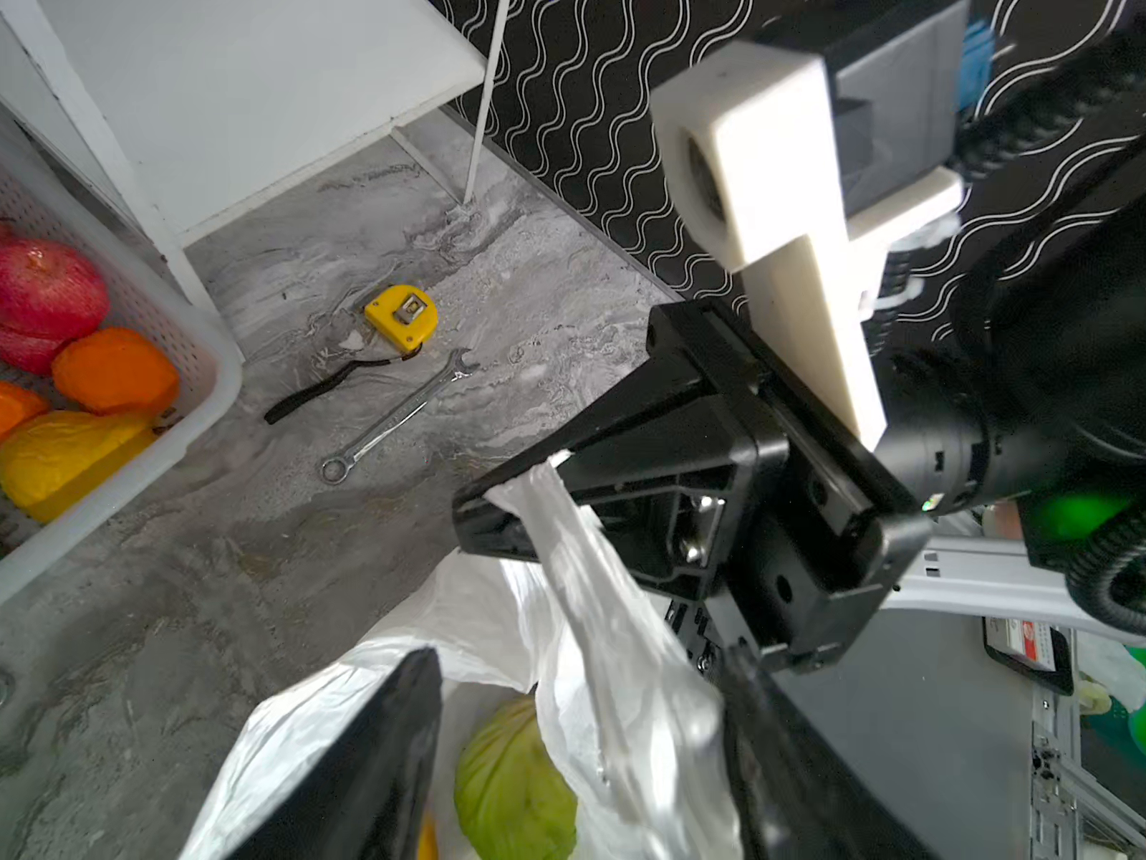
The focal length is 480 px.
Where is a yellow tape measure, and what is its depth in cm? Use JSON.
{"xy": [401, 312], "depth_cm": 46.1}
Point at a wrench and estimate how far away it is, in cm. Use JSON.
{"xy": [339, 464], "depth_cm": 42.0}
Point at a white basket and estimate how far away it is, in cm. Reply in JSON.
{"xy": [23, 186], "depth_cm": 31.8}
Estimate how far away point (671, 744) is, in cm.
8.0
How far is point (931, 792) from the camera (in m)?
0.522
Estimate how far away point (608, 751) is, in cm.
8.2
